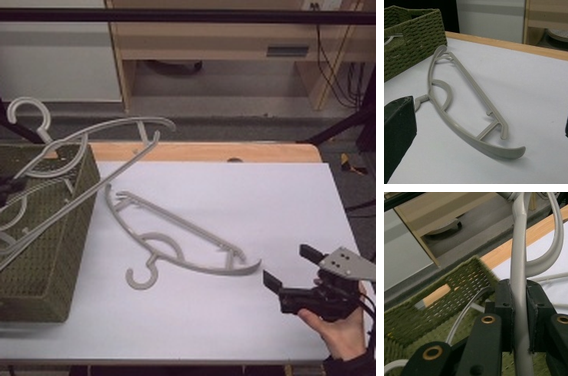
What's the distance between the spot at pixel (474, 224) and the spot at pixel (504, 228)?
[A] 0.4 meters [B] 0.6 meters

[A] 0.4 meters

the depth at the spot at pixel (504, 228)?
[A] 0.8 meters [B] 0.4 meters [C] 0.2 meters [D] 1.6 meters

[D] 1.6 meters

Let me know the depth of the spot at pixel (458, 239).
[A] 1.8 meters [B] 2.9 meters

[A] 1.8 meters

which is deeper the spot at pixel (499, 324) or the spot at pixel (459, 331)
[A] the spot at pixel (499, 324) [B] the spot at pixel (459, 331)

[B] the spot at pixel (459, 331)

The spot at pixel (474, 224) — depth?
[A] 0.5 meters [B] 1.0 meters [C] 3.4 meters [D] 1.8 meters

[D] 1.8 meters

